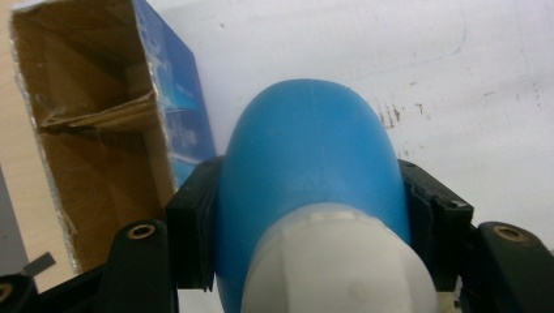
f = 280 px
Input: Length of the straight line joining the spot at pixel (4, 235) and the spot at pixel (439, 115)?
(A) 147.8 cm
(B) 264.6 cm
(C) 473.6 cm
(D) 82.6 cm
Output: (A) 147.8 cm
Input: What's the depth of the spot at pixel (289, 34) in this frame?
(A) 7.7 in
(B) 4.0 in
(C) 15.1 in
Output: (C) 15.1 in
